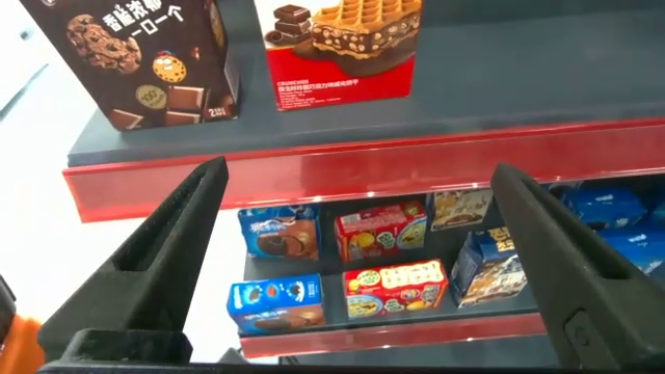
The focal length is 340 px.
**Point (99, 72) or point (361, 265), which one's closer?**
Point (99, 72) is nearer the lens.

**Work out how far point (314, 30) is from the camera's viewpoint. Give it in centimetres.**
Roughly 23.8 cm from the viewpoint.

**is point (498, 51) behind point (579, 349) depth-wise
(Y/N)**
Y

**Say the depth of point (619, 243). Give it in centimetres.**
Roughly 48.8 cm.

